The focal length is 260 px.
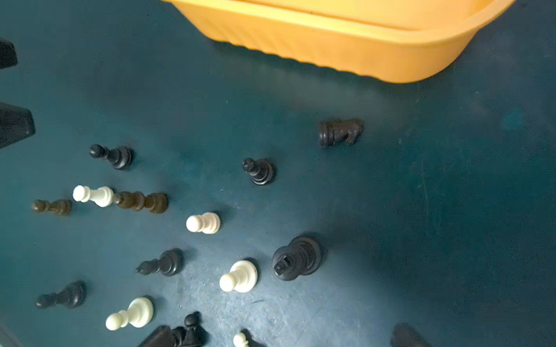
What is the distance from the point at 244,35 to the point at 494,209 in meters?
0.20

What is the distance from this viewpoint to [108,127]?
267 millimetres

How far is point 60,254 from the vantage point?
10.02 inches

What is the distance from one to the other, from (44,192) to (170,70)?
18.4cm

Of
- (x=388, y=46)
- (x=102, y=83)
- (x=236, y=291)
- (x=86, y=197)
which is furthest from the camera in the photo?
(x=102, y=83)

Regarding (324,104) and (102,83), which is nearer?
(324,104)

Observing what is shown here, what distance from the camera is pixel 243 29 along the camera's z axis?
0.643 feet

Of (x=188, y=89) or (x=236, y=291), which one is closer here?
(x=236, y=291)

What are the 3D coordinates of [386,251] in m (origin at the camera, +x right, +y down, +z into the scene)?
(0.073, 0.050, 0.178)

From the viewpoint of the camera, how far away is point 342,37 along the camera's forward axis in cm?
15.6

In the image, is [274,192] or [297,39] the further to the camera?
[274,192]

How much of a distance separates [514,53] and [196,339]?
292 millimetres

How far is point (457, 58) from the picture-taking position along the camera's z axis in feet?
0.63

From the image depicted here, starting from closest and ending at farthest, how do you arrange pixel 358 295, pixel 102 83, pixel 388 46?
1. pixel 388 46
2. pixel 358 295
3. pixel 102 83

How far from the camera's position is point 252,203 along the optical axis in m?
0.21

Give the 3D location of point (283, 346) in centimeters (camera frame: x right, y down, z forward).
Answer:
(0.4, 11.7, 18.3)

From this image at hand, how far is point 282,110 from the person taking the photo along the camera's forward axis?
21.9 cm

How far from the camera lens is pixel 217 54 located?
0.812 ft

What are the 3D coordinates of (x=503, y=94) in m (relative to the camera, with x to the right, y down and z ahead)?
(0.147, -0.048, 0.179)

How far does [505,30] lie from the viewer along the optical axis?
0.612 ft

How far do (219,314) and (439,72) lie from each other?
232 millimetres

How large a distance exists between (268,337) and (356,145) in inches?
5.80

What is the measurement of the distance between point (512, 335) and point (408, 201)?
9.1 centimetres
